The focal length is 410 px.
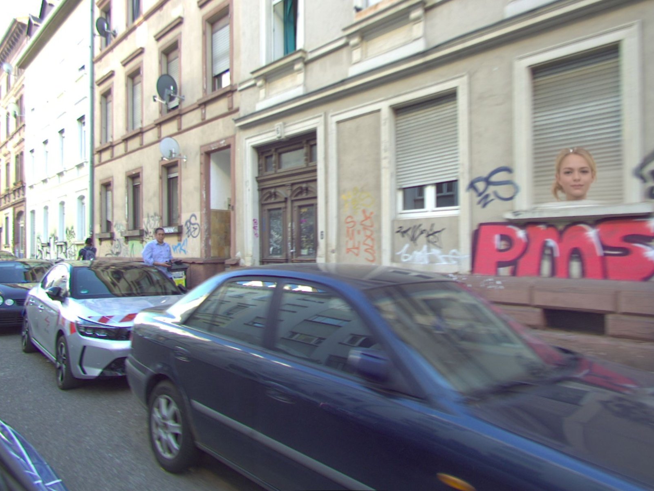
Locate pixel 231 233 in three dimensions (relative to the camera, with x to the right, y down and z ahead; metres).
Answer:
(-2.59, -0.33, 11.24)

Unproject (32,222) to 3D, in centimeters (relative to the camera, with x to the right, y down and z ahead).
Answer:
(-1643, -124, 2348)

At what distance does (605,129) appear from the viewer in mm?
4745

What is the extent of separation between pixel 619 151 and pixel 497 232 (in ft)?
5.92

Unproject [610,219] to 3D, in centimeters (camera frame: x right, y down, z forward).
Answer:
(328, -28, 457)

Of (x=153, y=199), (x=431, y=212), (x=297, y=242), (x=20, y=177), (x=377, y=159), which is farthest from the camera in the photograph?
(x=20, y=177)

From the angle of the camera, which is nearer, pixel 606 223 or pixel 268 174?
pixel 606 223

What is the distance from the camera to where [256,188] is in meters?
9.32

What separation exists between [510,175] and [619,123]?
1.30 m

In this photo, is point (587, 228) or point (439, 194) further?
point (439, 194)

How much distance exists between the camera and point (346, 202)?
24.0ft

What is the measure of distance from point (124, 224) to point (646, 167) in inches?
563

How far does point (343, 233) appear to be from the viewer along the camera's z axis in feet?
24.3

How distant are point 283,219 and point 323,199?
1.51 m

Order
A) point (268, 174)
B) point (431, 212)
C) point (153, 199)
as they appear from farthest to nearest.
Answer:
point (153, 199) > point (268, 174) > point (431, 212)

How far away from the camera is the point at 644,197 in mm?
4323

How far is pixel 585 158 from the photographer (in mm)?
5356

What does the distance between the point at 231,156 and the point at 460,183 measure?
222 inches

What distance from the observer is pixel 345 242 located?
7.36m

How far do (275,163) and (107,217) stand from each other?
930 cm

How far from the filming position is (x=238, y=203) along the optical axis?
31.5 ft

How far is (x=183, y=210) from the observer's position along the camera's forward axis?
1138 cm

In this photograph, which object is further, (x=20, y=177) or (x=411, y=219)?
(x=20, y=177)
